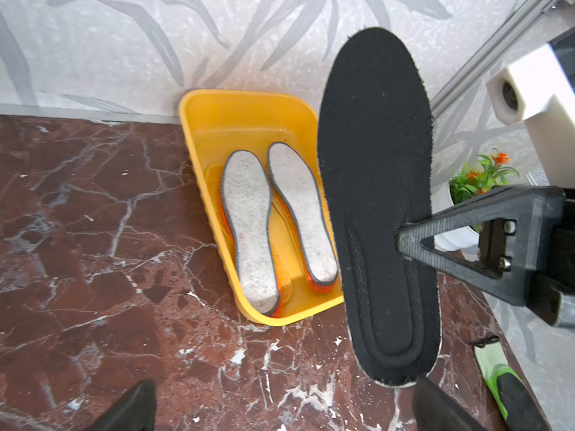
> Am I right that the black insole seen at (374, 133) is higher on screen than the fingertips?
Yes.
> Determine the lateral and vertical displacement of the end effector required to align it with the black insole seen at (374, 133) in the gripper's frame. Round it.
Right 6 cm and up 6 cm.
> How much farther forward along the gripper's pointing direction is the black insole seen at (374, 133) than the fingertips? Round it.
14 cm.
